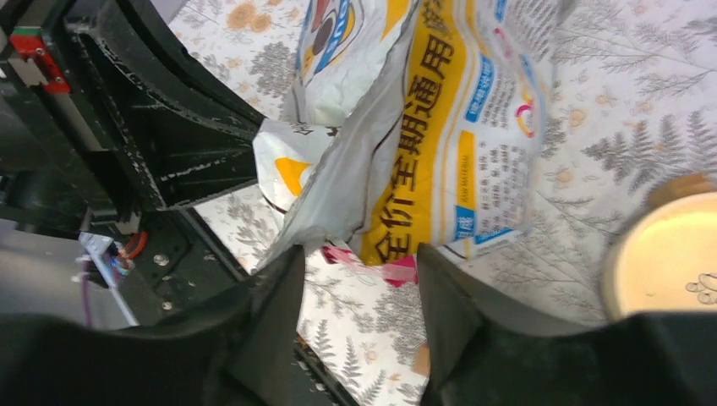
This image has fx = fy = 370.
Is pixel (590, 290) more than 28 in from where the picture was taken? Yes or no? no
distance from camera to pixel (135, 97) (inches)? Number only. 5.9
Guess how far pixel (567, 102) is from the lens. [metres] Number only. 0.334
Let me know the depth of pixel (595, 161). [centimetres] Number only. 31.3
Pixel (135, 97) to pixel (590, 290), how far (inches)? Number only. 12.9
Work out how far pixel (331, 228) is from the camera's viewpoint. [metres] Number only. 0.135
